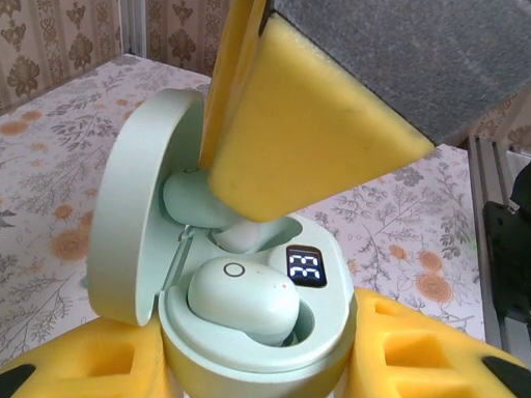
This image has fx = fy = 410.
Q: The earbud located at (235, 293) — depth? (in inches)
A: 2.8 in
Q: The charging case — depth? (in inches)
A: 2.5 in
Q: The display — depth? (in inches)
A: 3.5 in
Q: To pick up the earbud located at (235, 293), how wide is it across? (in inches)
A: 0.5 in
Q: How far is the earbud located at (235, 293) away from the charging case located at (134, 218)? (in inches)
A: 0.9 in
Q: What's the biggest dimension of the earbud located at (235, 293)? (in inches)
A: 0.8 in
